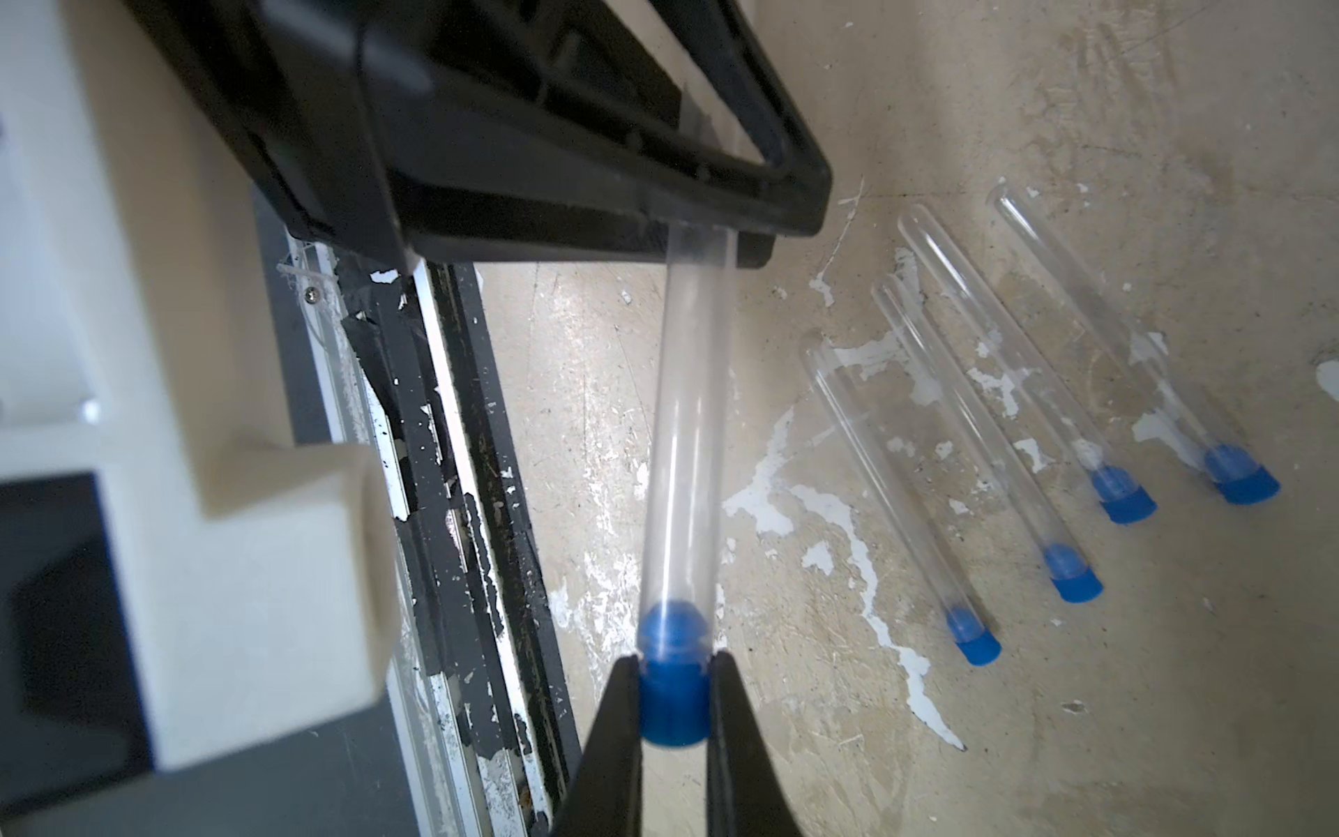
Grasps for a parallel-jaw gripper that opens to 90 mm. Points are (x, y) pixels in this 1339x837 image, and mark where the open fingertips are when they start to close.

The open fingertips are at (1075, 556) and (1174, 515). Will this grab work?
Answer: No

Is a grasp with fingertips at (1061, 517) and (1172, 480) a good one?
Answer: Yes

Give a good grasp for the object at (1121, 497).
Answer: [[1068, 507], [1154, 471]]

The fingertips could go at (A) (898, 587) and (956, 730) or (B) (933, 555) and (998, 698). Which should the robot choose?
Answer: B

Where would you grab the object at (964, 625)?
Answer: [[928, 643], [1005, 609]]

